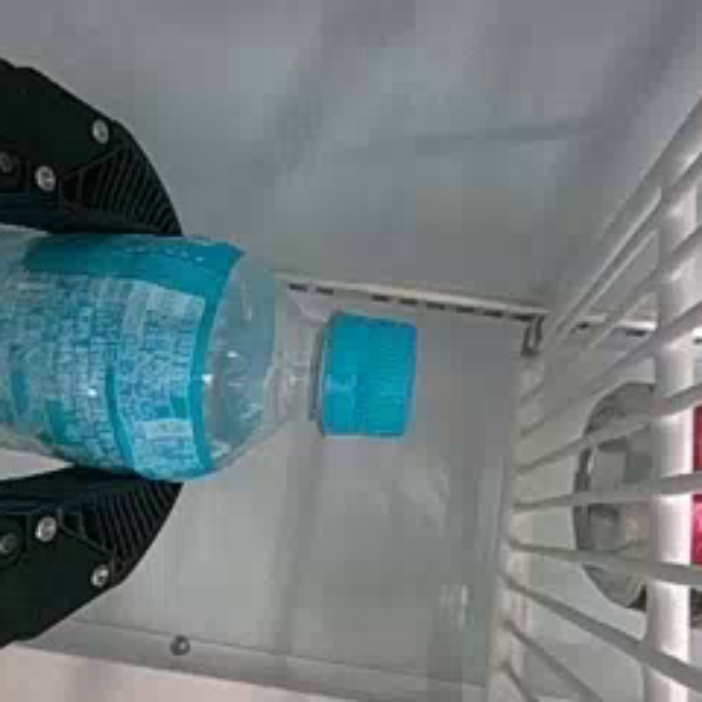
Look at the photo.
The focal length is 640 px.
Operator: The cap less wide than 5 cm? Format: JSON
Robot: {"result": true}
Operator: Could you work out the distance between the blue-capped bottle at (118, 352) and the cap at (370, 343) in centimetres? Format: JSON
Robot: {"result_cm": 6.0}
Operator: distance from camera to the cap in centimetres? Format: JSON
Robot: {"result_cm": 16.5}
